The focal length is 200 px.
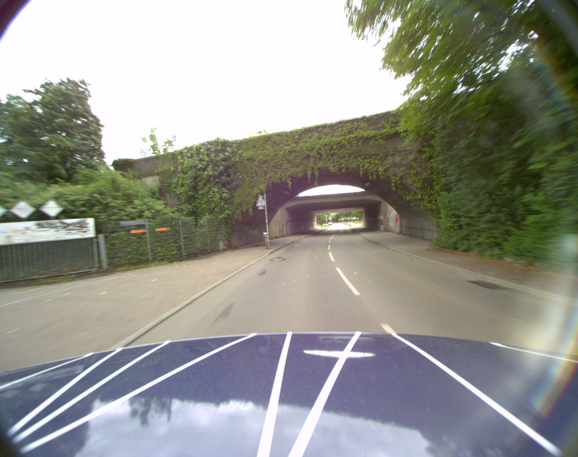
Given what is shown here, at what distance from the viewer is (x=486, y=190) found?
7.17 meters

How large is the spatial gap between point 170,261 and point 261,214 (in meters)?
10.1

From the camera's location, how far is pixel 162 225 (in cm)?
1007

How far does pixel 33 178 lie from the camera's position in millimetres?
11781

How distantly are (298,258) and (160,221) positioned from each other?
8.00 metres

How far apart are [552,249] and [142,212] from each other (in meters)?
15.3

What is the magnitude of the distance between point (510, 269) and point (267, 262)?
8.92 m

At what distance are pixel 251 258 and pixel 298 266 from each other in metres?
3.29

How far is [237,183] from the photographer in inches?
585

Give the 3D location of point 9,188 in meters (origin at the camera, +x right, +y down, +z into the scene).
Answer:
(-13.26, -1.97, 9.58)

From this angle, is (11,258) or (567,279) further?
(11,258)

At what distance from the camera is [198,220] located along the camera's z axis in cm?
1519

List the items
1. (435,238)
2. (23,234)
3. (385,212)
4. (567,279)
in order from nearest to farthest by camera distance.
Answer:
(567,279)
(23,234)
(435,238)
(385,212)

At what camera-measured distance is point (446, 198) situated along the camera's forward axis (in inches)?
376

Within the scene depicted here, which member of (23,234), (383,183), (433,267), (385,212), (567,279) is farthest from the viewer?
(385,212)

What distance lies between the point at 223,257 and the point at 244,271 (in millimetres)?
4184

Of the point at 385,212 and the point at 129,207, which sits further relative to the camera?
the point at 385,212

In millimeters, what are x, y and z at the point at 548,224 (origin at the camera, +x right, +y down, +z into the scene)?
(7045, -160, 5532)

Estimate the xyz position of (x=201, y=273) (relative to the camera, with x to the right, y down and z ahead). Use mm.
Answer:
(-3448, 1644, 7908)

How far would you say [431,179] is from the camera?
11.7 meters

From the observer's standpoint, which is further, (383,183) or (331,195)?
(331,195)

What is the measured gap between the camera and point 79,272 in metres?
9.21

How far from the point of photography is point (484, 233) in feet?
27.0
